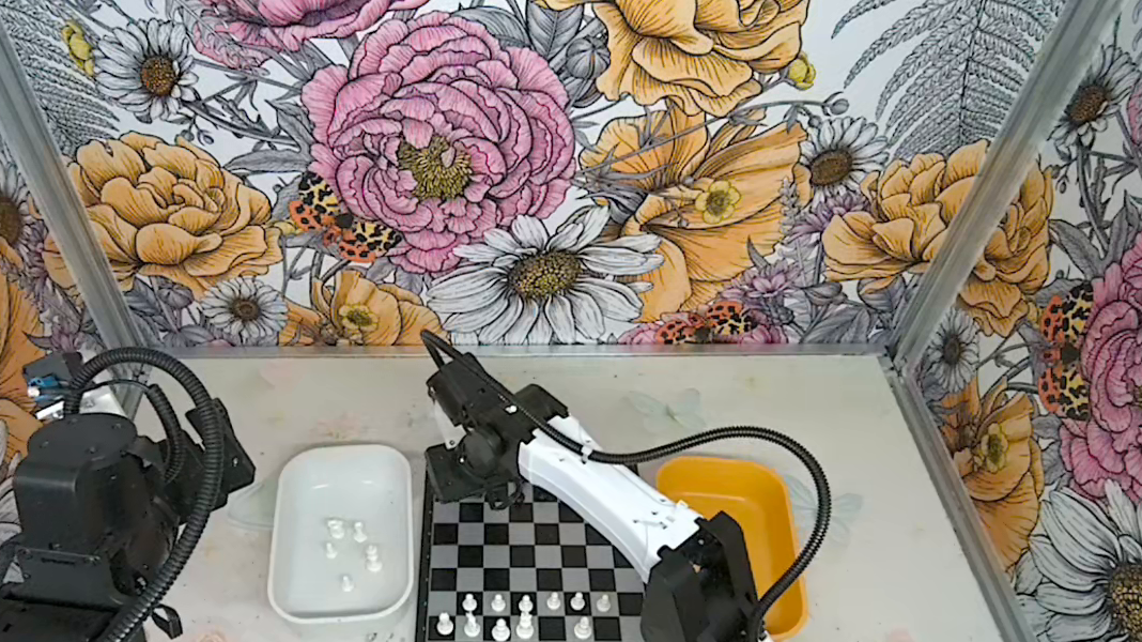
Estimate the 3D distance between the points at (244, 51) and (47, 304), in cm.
42.0
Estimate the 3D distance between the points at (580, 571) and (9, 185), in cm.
83.3
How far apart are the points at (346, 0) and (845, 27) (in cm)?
56.4
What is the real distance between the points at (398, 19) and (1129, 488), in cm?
94.0
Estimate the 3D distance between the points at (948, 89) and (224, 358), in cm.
106.1
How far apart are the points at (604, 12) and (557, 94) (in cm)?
10.5
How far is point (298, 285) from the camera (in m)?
1.199
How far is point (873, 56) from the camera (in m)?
0.949
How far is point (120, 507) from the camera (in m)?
0.461
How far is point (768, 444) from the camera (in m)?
0.677
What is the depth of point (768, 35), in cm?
93.3
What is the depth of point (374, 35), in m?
0.931
